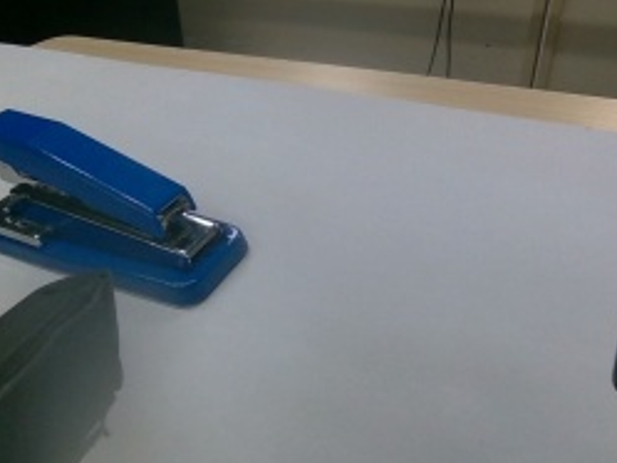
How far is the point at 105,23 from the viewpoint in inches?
44.53

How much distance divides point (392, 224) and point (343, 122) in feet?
0.382

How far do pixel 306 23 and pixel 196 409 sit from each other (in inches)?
58.30

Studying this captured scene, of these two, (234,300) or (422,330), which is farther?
(234,300)

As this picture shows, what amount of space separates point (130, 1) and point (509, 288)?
1187mm

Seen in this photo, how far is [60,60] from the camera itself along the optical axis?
504 mm

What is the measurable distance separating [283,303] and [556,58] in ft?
4.469

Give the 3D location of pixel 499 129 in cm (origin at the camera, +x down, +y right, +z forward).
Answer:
(-6.3, 11.9, 33.6)

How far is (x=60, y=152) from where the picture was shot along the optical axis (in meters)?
0.240

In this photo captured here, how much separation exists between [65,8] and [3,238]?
93.8cm

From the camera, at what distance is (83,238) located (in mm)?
251

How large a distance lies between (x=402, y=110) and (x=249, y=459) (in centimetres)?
26.4

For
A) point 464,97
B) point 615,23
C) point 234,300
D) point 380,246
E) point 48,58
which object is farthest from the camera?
point 615,23

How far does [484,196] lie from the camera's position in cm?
27.8

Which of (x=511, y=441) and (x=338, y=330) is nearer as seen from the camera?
(x=511, y=441)

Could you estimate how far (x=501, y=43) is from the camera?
1369mm

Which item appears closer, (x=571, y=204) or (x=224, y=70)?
(x=571, y=204)

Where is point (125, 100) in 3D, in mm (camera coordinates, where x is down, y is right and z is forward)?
(-100, -140, 416)

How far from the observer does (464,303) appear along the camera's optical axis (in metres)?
0.218

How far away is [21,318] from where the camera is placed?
7.4 centimetres

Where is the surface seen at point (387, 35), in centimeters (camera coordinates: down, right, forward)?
(-51.8, 21.1, 144.8)

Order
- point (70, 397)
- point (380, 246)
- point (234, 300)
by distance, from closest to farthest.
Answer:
1. point (70, 397)
2. point (234, 300)
3. point (380, 246)

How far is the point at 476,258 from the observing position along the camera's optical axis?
0.240 metres
